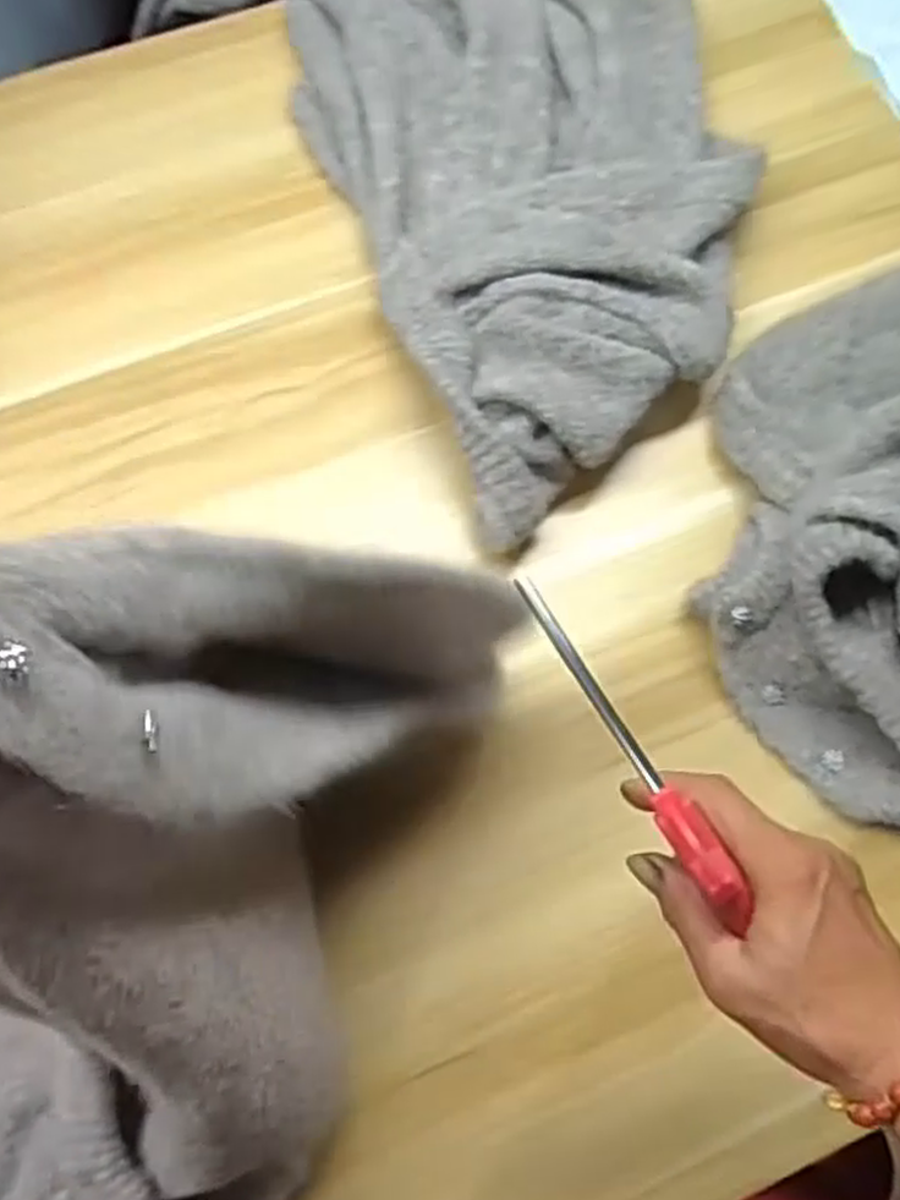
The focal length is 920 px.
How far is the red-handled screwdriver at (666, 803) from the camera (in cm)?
36.3
